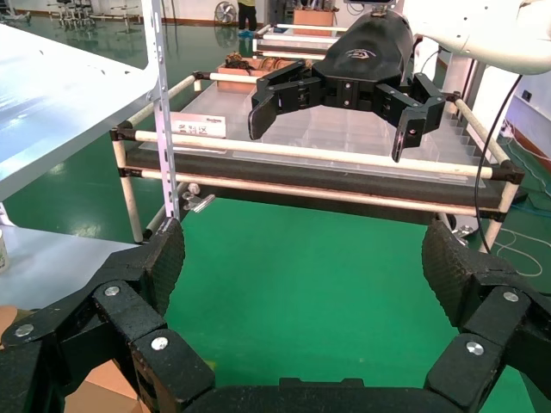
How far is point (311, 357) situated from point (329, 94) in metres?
0.37

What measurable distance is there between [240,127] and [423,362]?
2.904ft

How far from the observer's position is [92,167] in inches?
103.03

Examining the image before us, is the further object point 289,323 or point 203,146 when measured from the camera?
point 203,146

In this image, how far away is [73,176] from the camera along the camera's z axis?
2505 mm

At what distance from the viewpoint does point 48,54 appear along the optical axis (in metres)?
0.64

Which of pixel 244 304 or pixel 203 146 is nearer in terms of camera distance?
pixel 244 304

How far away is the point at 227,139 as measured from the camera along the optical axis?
1.11m

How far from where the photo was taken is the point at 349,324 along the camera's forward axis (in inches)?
22.56

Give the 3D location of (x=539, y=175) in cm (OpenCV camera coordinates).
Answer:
(200.4, -23.9, 277.2)

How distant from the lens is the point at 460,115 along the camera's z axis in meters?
1.37

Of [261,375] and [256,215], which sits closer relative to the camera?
[261,375]

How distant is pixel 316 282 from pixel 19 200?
2.27 metres

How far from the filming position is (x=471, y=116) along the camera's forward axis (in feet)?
4.00

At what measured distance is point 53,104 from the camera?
532mm

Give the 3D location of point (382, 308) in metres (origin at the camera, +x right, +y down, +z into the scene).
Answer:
(0.174, 0.166, 0.602)

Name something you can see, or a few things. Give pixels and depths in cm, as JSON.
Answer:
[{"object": "roller rack", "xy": [307, 164], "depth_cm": 106.8}]

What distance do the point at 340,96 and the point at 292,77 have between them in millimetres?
45
